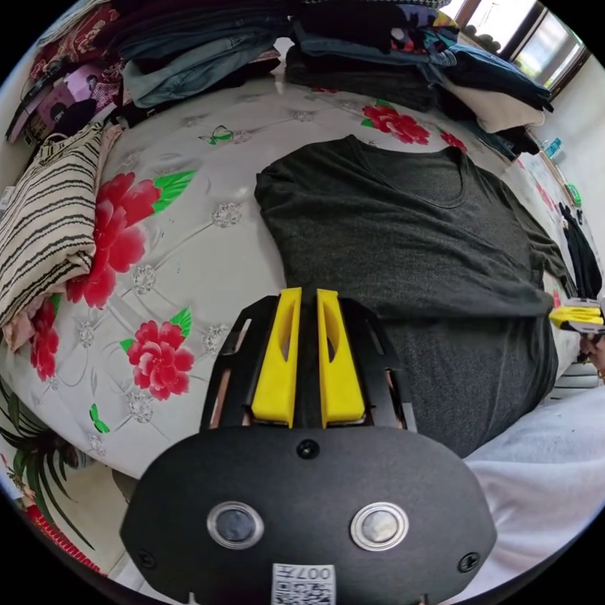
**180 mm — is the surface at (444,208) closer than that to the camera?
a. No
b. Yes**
a.

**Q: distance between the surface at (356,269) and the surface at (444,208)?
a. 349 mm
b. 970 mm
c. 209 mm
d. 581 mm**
c.

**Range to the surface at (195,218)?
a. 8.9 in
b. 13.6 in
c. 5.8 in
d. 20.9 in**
a.

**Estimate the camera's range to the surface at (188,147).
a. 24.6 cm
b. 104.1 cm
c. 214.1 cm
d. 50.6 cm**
a.

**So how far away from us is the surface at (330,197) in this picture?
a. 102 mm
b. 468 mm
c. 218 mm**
c.

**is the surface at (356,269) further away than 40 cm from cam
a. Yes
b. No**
b.

